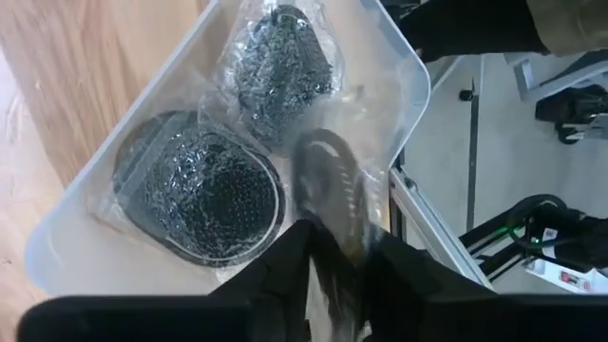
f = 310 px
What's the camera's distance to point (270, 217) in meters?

0.166 metres

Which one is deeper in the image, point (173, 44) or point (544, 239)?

point (544, 239)

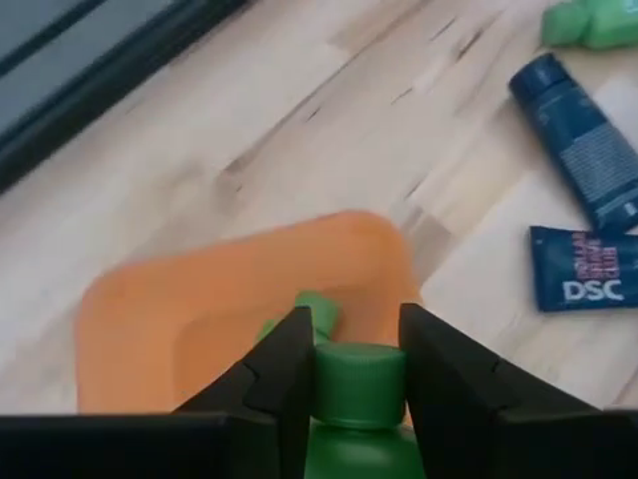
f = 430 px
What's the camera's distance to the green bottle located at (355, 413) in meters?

0.086 metres

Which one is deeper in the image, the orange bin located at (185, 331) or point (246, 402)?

the orange bin located at (185, 331)

